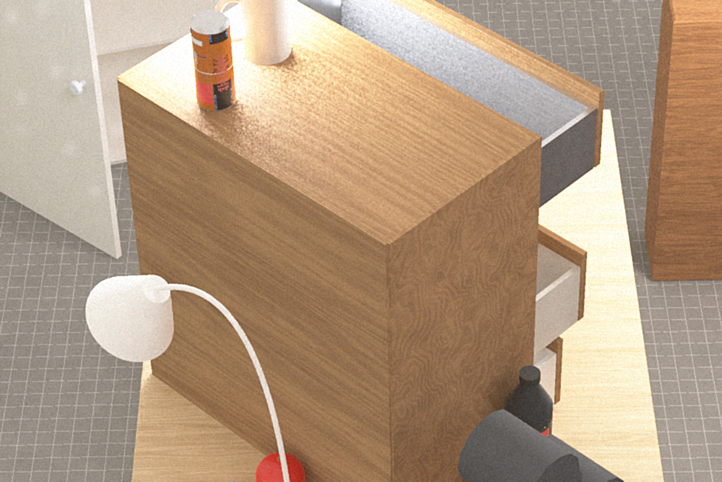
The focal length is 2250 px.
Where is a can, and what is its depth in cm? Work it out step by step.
Pixel: (213, 60)
Edge pixels: (209, 10), (216, 111)
Apparent span = sqrt((216 - 209)**2 + (111 - 10)**2) = 101 px
Physical span ~ 14.0 cm
Distance = focal length * physical span / apparent span = 2250 * 14.0 / 101 = 311.9 cm
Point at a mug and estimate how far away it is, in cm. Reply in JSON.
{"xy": [263, 29], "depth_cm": 305.1}
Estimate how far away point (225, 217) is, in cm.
305.1
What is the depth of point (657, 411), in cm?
425.0
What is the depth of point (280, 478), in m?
3.198
